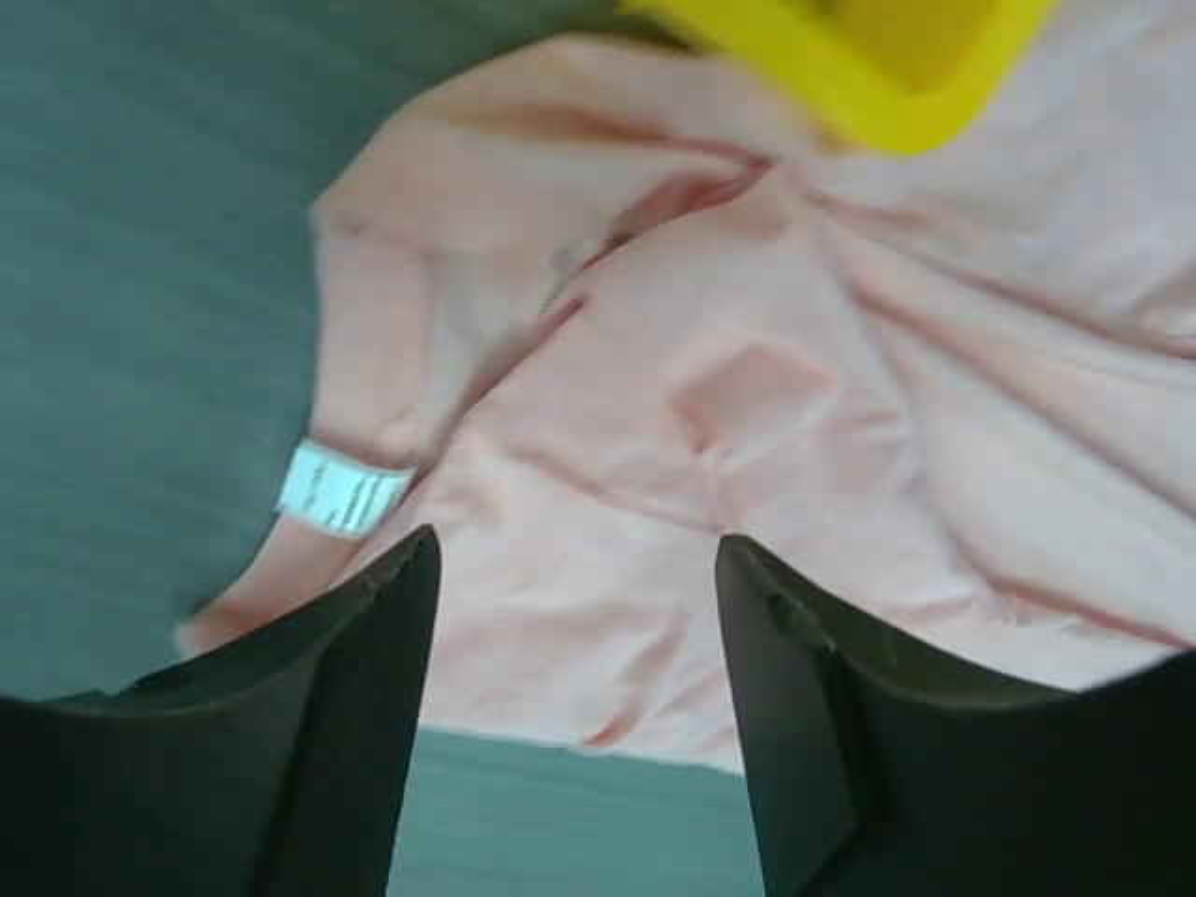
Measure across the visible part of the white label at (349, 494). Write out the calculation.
True size ≈ 3.2 cm
Edge pixels: (285, 478), (393, 506)
Size in the image = √((393 - 285)² + (506 - 478)²) = 112 px
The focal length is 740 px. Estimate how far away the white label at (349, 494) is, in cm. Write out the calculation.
Depth = focal length · true size / size in the image = 740 · 3.2 / 112 = 21.1 cm
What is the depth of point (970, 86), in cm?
14.2
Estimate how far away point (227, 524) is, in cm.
22.0
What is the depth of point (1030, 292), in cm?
23.9
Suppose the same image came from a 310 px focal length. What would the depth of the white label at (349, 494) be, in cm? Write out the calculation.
Depth = focal length · true size / size in the image = 310 · 3.2 / 112 = 8.9 cm
